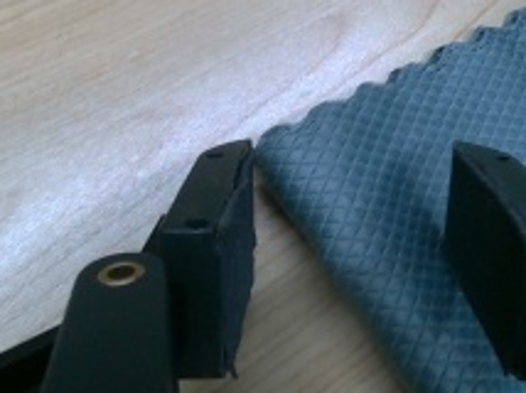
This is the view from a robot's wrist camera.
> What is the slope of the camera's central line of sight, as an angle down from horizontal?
73°
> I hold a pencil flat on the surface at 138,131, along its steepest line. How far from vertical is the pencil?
90°
